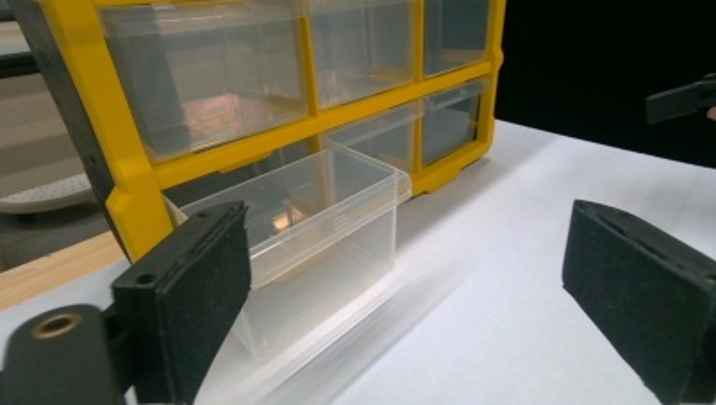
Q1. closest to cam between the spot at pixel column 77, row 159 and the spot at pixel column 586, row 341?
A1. The spot at pixel column 586, row 341

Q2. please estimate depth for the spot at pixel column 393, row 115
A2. 0.339 m

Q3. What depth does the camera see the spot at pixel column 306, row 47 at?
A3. 0.265 m

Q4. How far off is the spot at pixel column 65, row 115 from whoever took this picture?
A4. 0.269 m

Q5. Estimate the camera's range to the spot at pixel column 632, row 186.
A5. 0.411 m

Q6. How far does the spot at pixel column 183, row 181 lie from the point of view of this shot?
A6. 0.228 m

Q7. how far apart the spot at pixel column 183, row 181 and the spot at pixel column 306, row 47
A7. 0.122 m

